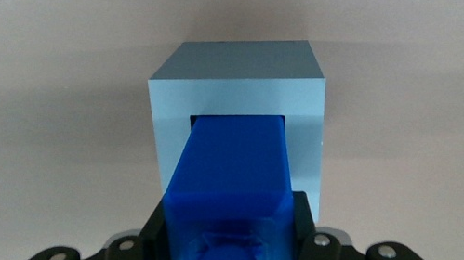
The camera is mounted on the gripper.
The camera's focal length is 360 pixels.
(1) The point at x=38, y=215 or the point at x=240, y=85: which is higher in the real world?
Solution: the point at x=240, y=85
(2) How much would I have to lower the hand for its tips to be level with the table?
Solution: ~12 cm
